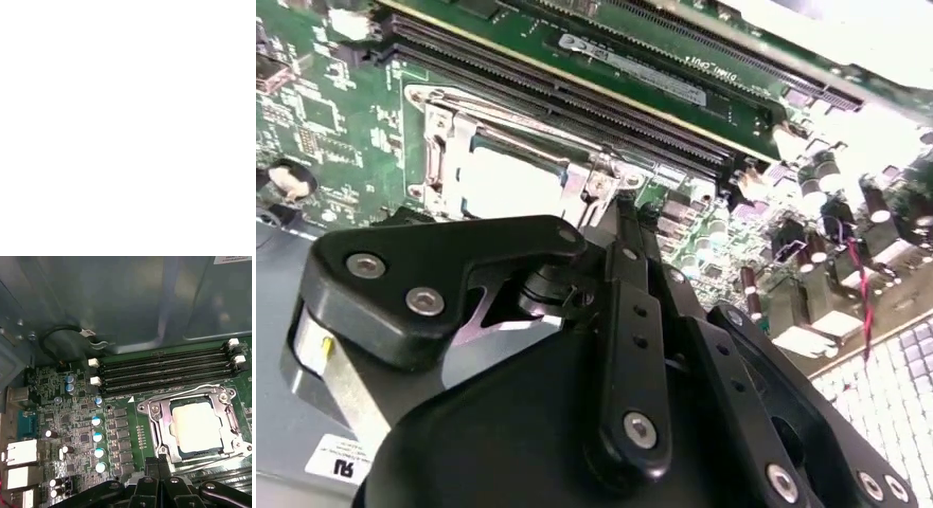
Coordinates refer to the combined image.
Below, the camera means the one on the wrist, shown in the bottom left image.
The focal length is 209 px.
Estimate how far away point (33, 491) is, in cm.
16.7
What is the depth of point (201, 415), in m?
0.20
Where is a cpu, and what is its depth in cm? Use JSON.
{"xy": [197, 426], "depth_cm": 19.5}
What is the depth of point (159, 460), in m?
0.15
